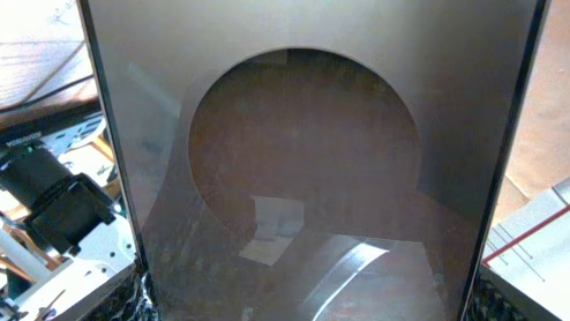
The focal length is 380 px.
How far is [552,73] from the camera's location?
742mm

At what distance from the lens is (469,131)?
2.65 inches

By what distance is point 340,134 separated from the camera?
0.072 metres

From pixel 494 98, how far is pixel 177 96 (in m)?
0.059

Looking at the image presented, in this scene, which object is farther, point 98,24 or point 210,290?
point 210,290

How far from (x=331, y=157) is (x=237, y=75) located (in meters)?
0.024

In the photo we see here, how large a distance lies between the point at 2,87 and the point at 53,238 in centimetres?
17.3

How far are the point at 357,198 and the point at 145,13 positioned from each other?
0.053 meters

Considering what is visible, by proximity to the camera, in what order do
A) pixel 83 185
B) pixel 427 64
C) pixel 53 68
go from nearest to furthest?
pixel 427 64
pixel 53 68
pixel 83 185

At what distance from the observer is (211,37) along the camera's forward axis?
0.068m

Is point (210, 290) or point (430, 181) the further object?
point (210, 290)

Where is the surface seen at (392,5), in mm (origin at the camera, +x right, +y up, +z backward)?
(18, 26, -60)

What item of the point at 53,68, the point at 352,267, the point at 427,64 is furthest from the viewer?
the point at 53,68

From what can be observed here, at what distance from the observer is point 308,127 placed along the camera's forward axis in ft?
0.237

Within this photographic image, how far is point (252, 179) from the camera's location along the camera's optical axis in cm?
7.9

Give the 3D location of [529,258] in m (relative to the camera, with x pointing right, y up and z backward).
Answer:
(2.048, -0.821, -2.983)

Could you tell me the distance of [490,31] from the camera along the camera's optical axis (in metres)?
0.059

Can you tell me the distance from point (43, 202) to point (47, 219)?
0.027 m

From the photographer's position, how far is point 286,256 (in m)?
0.086

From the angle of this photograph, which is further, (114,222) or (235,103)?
(114,222)

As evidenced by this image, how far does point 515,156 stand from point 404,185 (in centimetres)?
90.0

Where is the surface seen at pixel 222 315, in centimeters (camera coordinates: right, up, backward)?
(-1.6, -3.9, -9.7)

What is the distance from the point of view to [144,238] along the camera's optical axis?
8.9 cm
